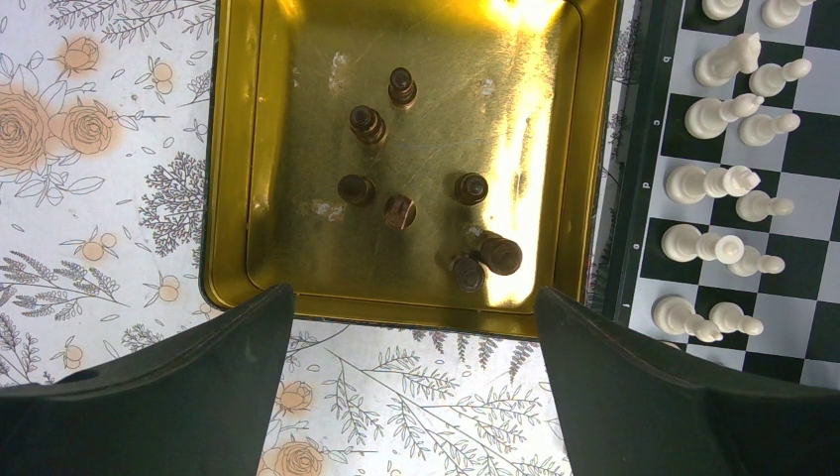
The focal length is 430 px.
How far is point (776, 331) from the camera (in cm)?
22.2
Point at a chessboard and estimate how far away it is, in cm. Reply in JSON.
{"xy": [791, 297], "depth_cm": 22.0}
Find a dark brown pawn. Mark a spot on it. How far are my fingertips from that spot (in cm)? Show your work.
Where the fingertips would meet: pixel (415, 296), depth: about 14.9 cm
Dark brown pawn: pixel (366, 119), depth: about 19.0 cm
Ahead = object depth - fingertip depth = 19.0 - 14.9 = 4.1 cm
Right of the fingertips: about -2.3 cm
Down from the fingertips: about -7.4 cm
Total distance = sqrt(ahead^2 + right^2 + down^2) = sqrt(4.1^2 + (-2.3)^2 + (-7.4)^2) = 8.8 cm
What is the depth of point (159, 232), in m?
0.234
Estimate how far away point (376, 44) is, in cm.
22.3
